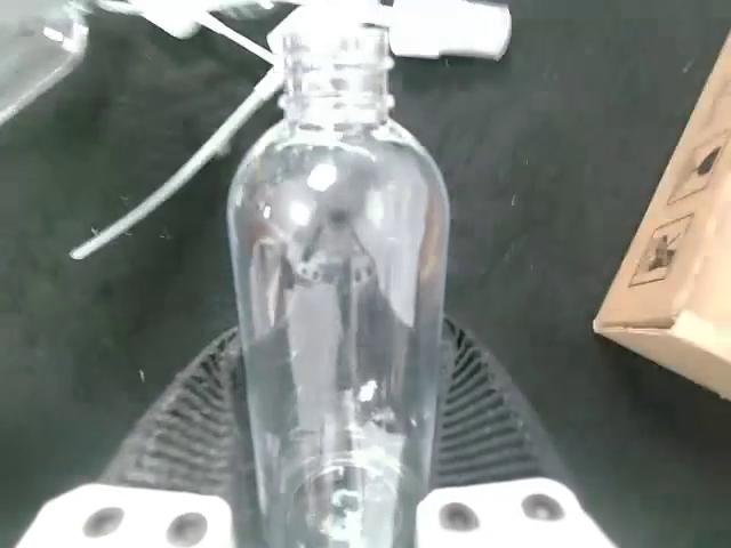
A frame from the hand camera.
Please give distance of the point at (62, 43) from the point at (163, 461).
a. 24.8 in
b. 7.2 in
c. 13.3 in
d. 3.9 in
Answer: b. 7.2 in
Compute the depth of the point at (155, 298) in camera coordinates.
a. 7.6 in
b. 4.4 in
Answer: a. 7.6 in
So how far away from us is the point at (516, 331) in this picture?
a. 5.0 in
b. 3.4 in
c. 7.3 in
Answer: c. 7.3 in
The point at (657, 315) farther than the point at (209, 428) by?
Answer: 0.9 in
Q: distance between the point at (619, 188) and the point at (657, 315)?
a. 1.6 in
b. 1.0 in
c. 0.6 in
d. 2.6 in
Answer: d. 2.6 in
